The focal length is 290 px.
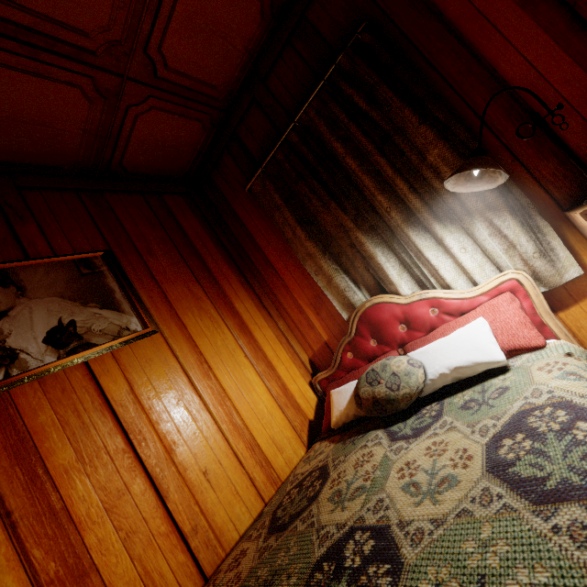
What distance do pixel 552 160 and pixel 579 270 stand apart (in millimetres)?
538

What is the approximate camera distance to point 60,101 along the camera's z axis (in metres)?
1.61

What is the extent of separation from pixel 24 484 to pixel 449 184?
2.15 m

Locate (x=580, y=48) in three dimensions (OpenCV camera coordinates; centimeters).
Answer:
(125, -107, 128)

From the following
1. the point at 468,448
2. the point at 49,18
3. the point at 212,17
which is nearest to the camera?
the point at 468,448

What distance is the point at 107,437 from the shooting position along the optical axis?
1376 millimetres

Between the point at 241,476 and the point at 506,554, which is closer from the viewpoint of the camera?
the point at 506,554

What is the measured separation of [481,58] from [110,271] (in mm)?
2336

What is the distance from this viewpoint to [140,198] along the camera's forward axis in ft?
7.58

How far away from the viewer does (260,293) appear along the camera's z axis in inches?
102

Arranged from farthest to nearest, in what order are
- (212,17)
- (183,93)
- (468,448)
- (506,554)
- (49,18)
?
(183,93), (212,17), (49,18), (468,448), (506,554)

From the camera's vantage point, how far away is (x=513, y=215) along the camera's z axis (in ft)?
4.75

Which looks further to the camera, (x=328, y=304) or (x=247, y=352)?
(x=328, y=304)

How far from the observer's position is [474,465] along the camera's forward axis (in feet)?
2.93

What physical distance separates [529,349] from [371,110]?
1.47 m

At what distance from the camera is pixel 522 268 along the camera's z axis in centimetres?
146

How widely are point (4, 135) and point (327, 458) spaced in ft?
8.09

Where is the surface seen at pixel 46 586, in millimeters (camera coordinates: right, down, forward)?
(-876, 1038, 1040)

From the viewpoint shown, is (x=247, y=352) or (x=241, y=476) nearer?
(x=241, y=476)

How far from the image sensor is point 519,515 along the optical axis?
0.67m

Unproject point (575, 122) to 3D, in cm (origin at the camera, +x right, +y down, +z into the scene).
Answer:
(129, -78, 134)

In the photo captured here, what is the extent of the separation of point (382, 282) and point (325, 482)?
1154mm

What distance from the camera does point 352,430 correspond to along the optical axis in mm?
1703
